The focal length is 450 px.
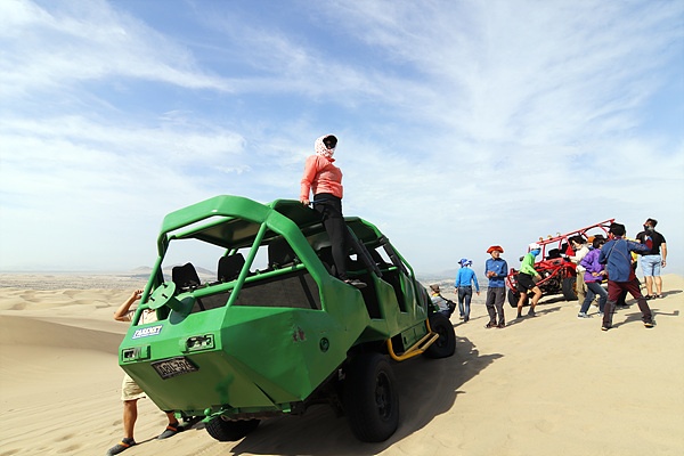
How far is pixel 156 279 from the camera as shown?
13.7ft

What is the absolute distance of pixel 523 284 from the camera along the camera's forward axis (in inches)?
429

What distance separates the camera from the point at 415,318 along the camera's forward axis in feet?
19.1

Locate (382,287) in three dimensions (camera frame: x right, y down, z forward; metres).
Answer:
(0.43, 0.63, 4.76)

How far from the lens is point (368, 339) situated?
4426 millimetres

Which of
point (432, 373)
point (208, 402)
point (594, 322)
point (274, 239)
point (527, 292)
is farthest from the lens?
point (527, 292)

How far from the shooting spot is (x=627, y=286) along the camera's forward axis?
23.4 feet

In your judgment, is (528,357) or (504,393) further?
(528,357)

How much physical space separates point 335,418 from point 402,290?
1769mm

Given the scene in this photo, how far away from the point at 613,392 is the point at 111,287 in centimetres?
6930

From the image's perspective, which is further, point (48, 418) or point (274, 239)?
point (48, 418)

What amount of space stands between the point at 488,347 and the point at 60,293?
32.2 metres

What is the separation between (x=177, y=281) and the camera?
14.2 ft

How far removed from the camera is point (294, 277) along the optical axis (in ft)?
12.9

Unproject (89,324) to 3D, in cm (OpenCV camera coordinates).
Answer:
(-986, 376, 1753)

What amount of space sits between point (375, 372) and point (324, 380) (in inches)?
26.4

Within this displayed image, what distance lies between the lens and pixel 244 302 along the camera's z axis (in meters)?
4.00

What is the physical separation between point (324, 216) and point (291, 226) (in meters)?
0.82

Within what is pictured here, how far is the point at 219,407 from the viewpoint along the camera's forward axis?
11.5 feet

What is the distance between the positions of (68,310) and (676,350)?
982 inches

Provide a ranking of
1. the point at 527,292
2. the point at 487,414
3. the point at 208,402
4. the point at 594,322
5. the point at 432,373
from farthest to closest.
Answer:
the point at 527,292, the point at 594,322, the point at 432,373, the point at 487,414, the point at 208,402

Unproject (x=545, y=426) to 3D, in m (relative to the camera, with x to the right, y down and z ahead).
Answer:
(1.73, 1.69, 3.81)

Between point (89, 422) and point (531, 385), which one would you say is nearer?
point (531, 385)
